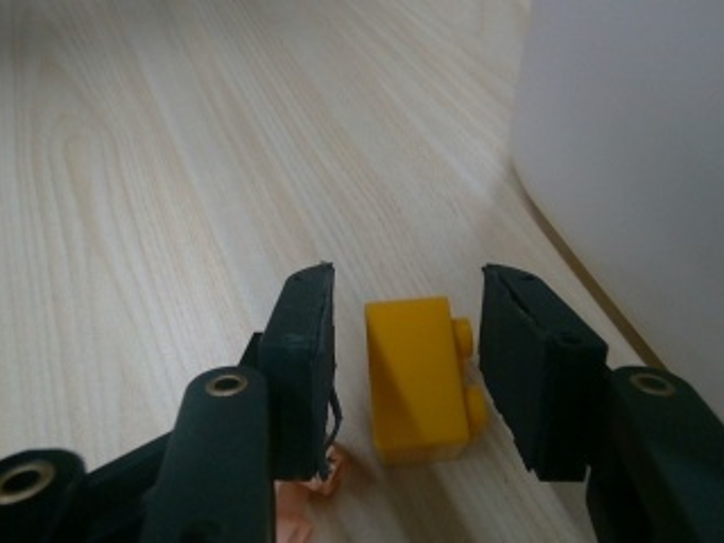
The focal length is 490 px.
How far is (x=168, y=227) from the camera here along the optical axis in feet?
0.544

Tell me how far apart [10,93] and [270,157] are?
4.88 inches

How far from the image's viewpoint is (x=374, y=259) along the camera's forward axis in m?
0.152

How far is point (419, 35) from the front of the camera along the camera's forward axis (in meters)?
0.198

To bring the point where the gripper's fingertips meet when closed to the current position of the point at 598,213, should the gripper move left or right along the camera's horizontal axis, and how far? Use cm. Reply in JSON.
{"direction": "right", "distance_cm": 4.6}

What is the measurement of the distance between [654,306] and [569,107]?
0.163 ft

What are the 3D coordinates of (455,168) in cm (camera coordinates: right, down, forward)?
(3.2, -3.5, 16.6)

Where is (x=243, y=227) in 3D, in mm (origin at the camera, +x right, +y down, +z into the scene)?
(-39, -15, 163)

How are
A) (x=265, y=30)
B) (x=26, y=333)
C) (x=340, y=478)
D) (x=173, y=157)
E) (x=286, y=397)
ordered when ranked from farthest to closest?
(x=265, y=30) > (x=173, y=157) > (x=26, y=333) > (x=340, y=478) > (x=286, y=397)

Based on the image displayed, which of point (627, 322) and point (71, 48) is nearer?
point (627, 322)

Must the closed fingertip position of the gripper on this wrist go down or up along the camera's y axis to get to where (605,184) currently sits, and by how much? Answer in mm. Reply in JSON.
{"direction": "up", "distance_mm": 26}

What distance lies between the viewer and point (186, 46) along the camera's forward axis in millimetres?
210

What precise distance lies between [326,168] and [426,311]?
0.266 ft

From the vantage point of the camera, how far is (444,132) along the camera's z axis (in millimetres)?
173

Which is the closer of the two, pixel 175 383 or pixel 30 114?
pixel 175 383

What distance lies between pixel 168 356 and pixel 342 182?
0.257 ft

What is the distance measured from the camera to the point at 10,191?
0.181 m

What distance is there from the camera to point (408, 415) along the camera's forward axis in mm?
99

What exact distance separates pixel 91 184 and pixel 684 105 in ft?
0.592

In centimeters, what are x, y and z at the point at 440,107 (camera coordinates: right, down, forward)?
(2.9, -6.0, 17.9)

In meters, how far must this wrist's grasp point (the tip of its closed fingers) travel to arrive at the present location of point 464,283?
0.039

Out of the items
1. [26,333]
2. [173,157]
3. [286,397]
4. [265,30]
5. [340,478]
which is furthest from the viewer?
[265,30]

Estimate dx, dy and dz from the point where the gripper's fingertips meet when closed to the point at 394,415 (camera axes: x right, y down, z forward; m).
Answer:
(-0.003, 0.023, -0.013)

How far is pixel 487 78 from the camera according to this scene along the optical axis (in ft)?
0.600

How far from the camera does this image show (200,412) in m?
0.063

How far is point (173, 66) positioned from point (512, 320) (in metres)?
0.185

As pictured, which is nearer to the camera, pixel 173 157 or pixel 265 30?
pixel 173 157
